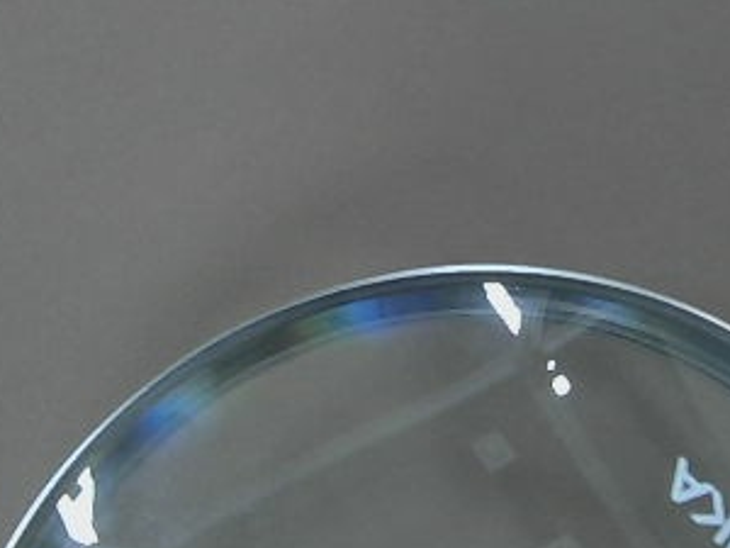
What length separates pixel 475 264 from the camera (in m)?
0.223

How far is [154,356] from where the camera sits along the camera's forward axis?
223mm

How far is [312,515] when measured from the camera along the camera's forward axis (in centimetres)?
21.7

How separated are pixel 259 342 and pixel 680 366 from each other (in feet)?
0.263

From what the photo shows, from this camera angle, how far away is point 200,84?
0.227m

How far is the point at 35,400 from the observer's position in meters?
0.223

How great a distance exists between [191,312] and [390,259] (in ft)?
0.133

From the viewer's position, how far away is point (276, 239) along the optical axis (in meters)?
0.224

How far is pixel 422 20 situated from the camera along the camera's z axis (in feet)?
0.744

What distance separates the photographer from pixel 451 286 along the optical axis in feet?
0.704

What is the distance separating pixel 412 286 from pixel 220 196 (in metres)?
0.043

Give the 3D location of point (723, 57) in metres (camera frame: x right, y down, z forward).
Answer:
(0.073, -0.044, 0.225)

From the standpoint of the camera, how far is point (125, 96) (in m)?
0.227

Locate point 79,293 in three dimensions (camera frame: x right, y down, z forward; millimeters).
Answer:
(-56, 4, 224)

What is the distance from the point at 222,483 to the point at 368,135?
0.241 feet

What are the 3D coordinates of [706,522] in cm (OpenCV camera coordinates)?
(6.5, 4.7, 21.3)

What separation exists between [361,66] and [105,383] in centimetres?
8.0

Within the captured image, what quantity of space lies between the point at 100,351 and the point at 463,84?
3.50 inches
